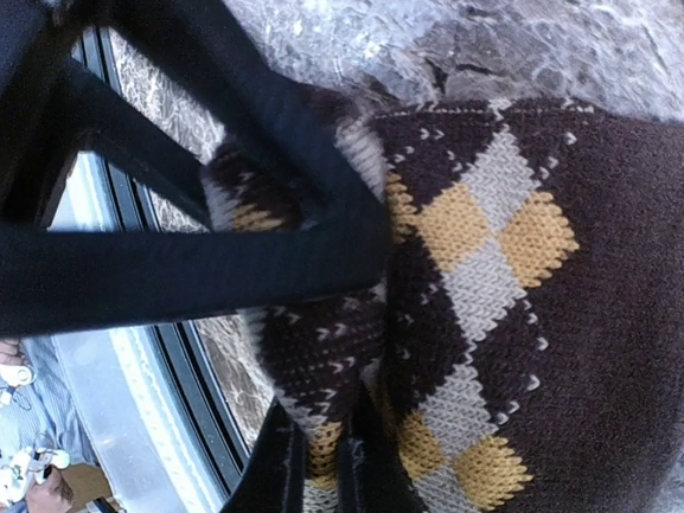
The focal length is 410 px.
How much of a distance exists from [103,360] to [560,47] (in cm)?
33.1

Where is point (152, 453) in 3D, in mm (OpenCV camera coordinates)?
(-133, 140, 243)

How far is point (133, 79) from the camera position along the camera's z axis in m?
0.160

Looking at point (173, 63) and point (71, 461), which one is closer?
point (173, 63)

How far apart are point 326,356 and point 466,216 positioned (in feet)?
0.111

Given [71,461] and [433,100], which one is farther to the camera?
[71,461]

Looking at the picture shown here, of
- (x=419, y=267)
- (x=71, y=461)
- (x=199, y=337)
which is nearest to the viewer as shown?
(x=419, y=267)

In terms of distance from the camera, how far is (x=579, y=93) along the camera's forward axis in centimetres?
5.6

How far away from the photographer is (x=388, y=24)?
0.250ft

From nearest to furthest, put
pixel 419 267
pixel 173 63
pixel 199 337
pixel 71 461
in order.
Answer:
pixel 173 63 < pixel 419 267 < pixel 199 337 < pixel 71 461

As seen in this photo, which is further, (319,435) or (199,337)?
(199,337)

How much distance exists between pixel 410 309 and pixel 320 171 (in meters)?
0.029

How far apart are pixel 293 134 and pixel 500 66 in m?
0.040

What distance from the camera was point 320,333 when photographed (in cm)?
6.5

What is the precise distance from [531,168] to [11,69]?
77mm

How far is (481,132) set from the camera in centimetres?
6.8

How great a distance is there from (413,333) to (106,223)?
20.3 cm

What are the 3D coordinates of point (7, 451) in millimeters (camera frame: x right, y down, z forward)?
(-714, 426, 594)

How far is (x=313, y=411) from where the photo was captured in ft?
0.212

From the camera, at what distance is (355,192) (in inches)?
2.61

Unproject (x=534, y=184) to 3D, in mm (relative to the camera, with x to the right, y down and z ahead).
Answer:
(33, -12, 63)

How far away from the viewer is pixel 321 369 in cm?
6.5

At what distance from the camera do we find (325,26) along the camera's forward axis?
0.087 meters
